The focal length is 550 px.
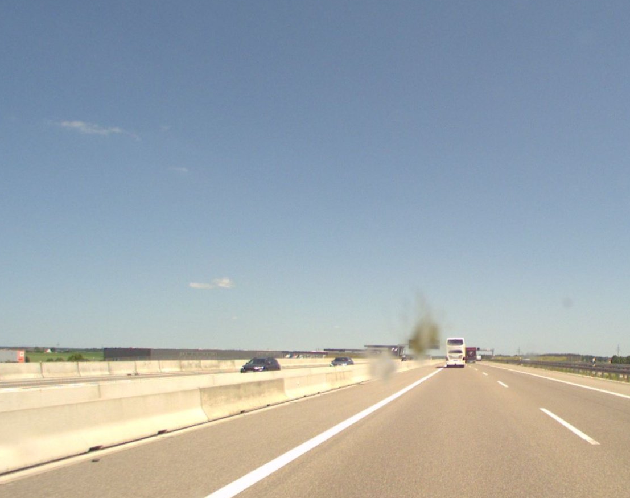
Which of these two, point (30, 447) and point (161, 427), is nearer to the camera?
point (30, 447)

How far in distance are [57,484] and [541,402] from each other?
13.4 metres

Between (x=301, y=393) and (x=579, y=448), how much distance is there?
1395 centimetres

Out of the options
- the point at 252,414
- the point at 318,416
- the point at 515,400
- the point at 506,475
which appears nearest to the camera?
the point at 506,475

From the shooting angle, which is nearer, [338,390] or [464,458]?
[464,458]

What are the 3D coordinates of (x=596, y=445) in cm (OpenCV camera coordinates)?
(453, 308, 787)

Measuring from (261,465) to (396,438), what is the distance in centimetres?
297

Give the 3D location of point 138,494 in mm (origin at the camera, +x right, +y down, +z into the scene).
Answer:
(-1942, 2736, 6494)

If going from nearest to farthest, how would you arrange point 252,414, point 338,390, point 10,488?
1. point 10,488
2. point 252,414
3. point 338,390

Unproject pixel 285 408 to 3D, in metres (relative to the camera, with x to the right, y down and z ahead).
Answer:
(-0.82, 4.64, 16.48)

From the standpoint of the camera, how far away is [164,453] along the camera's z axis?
9.28m

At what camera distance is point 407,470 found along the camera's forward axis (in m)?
6.81

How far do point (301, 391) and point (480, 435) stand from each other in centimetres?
1210

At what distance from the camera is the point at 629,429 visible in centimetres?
955

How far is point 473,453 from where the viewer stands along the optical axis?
7796 mm

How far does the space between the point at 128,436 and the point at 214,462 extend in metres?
3.09

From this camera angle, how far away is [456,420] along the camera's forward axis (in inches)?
476

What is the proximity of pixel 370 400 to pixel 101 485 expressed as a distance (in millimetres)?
12698

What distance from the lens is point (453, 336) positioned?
6939cm

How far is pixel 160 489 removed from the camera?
268 inches

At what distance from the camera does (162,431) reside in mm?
11797

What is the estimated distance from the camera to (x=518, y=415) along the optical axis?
12.7 m
